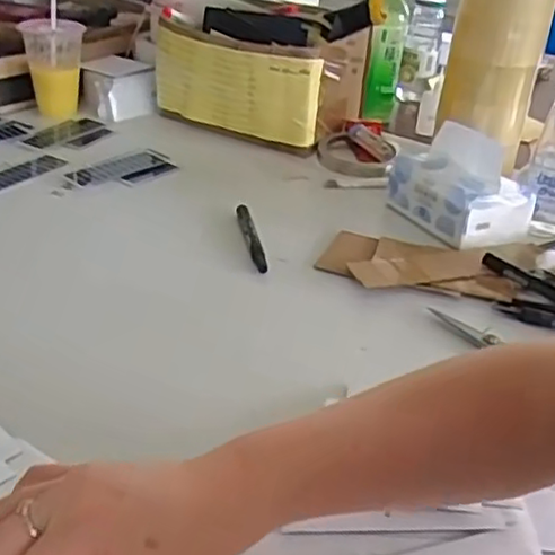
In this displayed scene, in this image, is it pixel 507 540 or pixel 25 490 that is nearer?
pixel 25 490

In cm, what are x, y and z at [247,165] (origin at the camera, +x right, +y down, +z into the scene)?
(-3.8, -14.3, 95.2)

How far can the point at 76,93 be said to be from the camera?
103.1 cm

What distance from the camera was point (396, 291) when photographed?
709 mm

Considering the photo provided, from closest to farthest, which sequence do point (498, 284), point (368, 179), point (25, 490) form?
1. point (25, 490)
2. point (498, 284)
3. point (368, 179)

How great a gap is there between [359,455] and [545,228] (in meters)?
0.597

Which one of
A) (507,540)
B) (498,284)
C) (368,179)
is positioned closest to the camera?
(507,540)

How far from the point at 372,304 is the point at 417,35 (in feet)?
2.226

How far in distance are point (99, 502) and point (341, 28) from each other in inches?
31.49

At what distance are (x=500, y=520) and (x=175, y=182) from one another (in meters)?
0.562

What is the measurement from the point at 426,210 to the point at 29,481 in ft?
1.861

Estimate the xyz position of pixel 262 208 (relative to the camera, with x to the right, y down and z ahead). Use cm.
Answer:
(-1.7, -7.6, 81.7)

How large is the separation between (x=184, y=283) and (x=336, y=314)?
0.151 metres

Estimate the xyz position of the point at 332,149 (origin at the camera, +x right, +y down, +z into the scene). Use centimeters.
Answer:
(7.4, -17.3, 101.2)

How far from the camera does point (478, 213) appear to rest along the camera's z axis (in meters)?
0.772

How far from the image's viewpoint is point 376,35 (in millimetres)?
1061

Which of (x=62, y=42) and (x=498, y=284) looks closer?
(x=498, y=284)

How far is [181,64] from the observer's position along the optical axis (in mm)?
1005

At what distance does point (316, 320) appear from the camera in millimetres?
662

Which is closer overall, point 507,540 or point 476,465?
point 476,465

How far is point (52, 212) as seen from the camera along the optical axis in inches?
31.31

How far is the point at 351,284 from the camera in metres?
0.712

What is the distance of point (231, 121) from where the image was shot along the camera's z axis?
1011 millimetres
